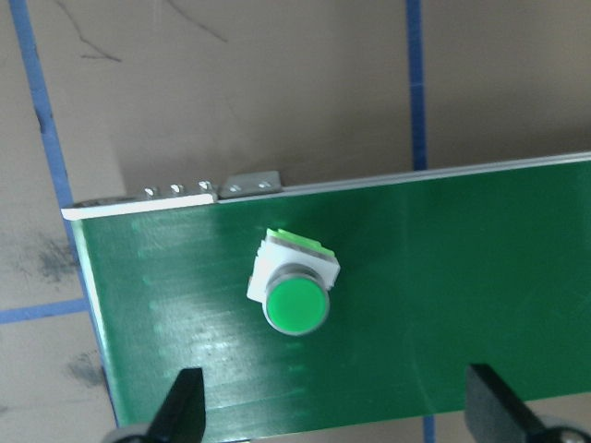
Does a 2 centimetres opening suffice to grasp the button across its width?
a: Yes b: No

b

